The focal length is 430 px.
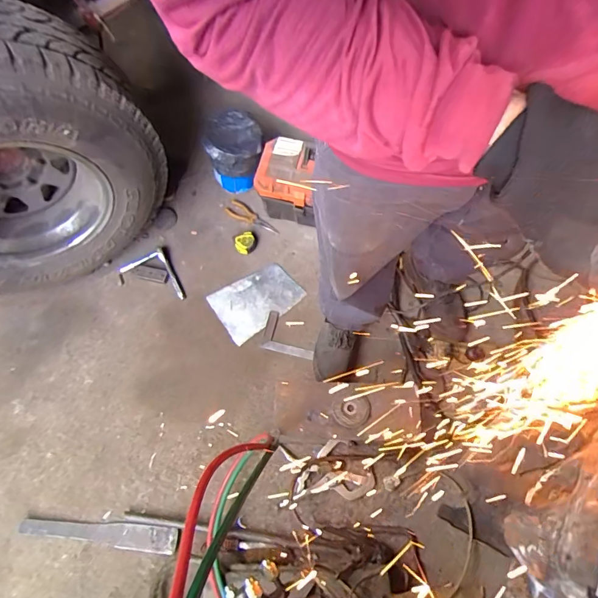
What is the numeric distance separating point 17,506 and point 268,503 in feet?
2.13

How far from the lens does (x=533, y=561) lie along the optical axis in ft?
1.01

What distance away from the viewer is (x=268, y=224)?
1416 millimetres

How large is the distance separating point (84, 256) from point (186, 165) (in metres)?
0.55

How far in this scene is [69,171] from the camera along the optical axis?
3.967 feet

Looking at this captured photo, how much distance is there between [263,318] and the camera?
4.296 ft

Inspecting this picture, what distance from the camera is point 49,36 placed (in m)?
0.89

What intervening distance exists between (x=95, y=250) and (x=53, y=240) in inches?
4.46

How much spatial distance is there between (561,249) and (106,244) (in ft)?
4.20

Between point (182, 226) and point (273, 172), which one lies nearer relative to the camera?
point (273, 172)

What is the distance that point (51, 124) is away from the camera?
90.2 centimetres

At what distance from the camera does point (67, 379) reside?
1226 mm

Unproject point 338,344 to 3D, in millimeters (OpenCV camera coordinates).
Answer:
(111, 126, 1179)

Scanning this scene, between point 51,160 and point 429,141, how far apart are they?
1223mm

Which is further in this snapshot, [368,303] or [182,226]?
[182,226]

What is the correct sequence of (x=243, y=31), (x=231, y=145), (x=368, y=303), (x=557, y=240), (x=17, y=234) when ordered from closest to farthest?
(x=557, y=240) → (x=243, y=31) → (x=368, y=303) → (x=17, y=234) → (x=231, y=145)

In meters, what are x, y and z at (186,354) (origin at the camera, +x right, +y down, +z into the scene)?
(-0.336, 0.166, 1.264)

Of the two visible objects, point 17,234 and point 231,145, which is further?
point 231,145

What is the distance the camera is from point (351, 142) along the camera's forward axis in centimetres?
33.0

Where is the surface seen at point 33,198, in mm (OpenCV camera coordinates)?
(-762, -287, 1219)

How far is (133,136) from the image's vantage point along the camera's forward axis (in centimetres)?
106.3

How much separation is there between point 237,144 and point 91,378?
837mm

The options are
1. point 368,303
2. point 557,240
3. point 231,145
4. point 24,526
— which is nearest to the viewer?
point 557,240
